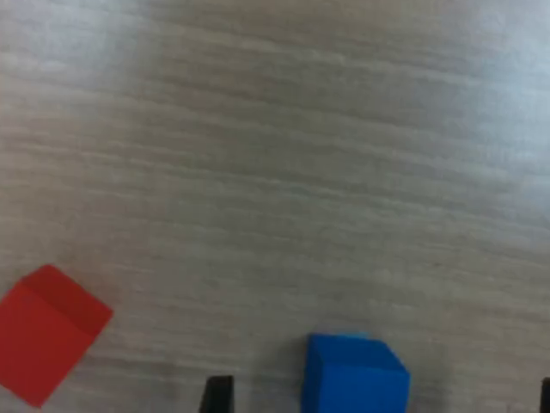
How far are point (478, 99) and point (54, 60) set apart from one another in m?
0.131

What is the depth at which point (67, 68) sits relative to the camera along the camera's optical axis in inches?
6.22

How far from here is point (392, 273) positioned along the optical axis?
171 millimetres

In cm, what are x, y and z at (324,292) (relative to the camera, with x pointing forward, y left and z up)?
(17.0, -1.6, -2.8)

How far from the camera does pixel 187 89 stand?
16.1cm

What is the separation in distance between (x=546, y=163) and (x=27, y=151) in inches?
6.40

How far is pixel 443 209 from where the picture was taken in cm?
17.1

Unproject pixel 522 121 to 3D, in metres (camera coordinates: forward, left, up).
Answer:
(0.170, -0.080, 0.028)

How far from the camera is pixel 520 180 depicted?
0.171 meters

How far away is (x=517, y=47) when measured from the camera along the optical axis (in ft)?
0.549

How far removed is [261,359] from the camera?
171mm

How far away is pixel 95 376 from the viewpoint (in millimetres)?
167

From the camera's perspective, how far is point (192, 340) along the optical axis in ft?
0.553

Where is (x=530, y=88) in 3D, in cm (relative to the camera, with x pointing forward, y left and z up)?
(16.9, -8.2, 3.8)

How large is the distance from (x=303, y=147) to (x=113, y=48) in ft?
0.212

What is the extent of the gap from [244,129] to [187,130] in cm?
1.7

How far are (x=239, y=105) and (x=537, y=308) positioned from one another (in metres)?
0.118

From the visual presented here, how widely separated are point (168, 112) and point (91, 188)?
33 millimetres
